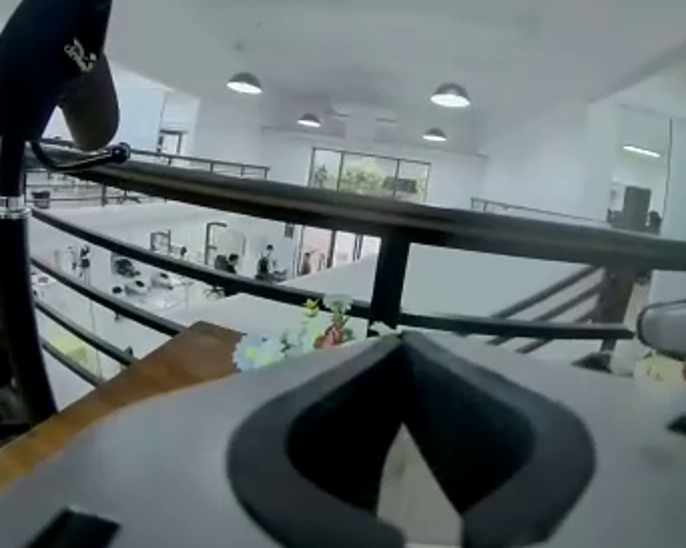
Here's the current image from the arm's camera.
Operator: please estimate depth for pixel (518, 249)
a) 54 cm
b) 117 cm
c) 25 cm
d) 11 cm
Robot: a) 54 cm
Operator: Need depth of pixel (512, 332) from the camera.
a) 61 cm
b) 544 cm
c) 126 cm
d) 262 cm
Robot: a) 61 cm
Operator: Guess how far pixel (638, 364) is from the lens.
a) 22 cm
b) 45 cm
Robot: b) 45 cm
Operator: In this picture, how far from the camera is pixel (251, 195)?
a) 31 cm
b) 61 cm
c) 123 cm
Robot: b) 61 cm
